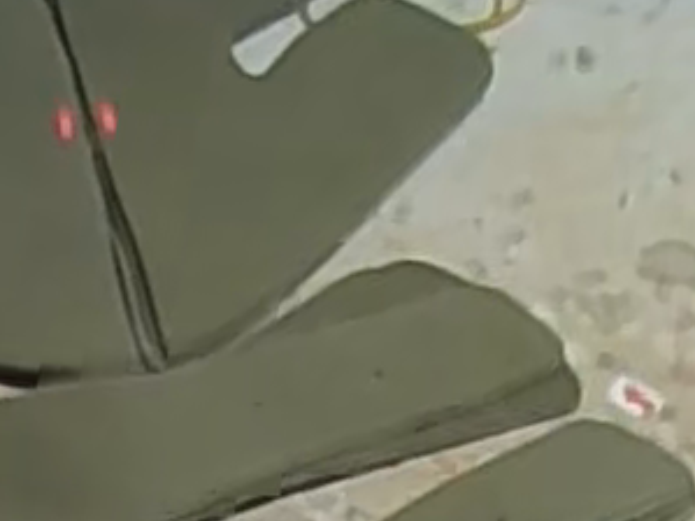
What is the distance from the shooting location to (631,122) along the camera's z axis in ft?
1.438

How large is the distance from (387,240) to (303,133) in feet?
0.124

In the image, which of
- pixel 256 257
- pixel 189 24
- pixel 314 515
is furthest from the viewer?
pixel 189 24

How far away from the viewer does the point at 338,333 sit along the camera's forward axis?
39.2cm

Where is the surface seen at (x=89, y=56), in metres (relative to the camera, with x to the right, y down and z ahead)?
(-0.066, -0.053, 0.445)

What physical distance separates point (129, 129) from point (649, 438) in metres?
0.147

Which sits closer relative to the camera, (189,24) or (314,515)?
(314,515)

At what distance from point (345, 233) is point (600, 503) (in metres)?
0.094

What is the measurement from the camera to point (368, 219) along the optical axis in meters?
0.422

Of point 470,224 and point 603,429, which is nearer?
point 603,429

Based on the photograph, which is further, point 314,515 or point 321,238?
point 321,238

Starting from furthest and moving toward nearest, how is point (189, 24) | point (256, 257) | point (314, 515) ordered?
point (189, 24), point (256, 257), point (314, 515)

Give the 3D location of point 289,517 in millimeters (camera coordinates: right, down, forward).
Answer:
(-12, 55, 374)

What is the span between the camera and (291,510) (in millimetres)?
375

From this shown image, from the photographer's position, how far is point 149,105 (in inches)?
17.24

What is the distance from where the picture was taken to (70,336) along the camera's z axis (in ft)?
1.298

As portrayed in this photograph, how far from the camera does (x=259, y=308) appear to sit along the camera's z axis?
40.3 cm

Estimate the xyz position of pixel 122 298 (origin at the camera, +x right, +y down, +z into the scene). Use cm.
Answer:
(-5.2, 0.9, 40.0)

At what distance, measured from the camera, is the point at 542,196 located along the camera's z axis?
426mm

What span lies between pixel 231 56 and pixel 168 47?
0.017m

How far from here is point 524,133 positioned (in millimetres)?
436

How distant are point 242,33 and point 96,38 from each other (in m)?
0.038

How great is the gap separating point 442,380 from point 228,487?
0.056 metres
